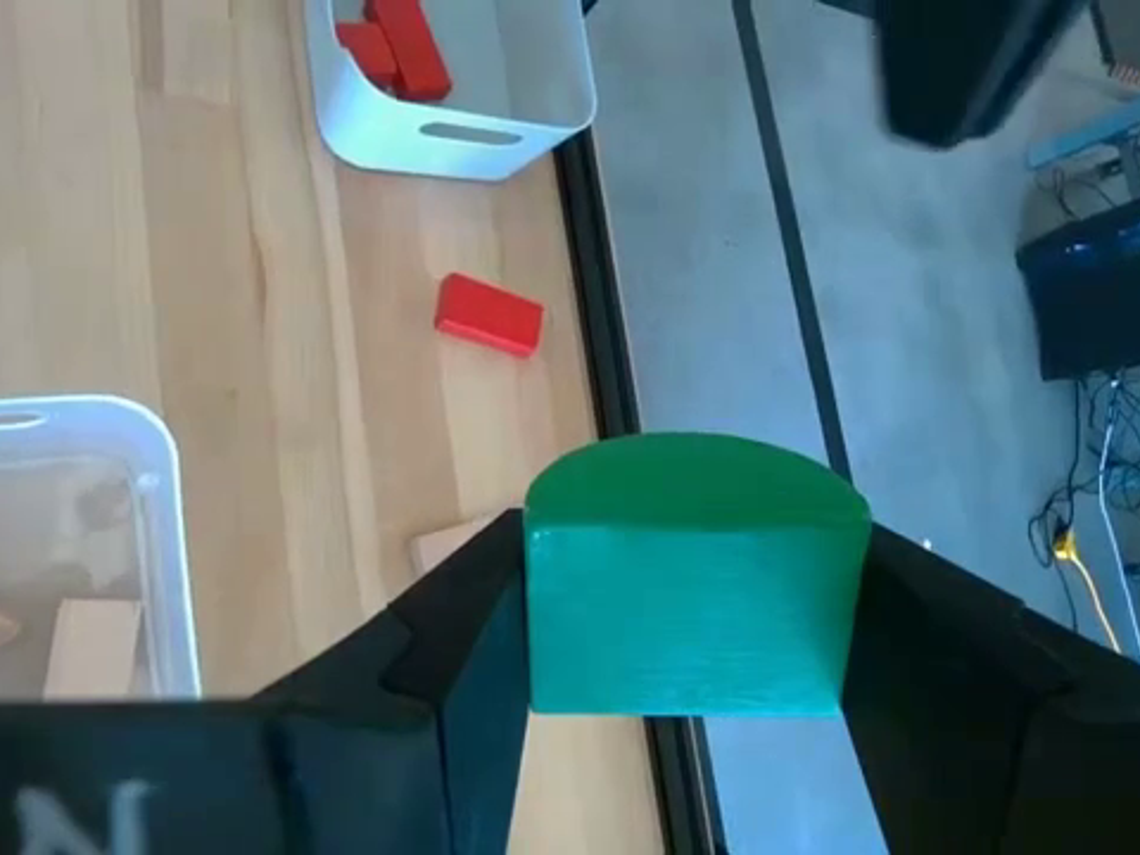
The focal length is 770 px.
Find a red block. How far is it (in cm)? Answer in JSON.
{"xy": [488, 317], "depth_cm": 44.7}
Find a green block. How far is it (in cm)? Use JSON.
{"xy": [694, 530], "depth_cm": 8.7}
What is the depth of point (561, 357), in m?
0.483
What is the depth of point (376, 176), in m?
0.437
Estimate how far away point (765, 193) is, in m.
1.867
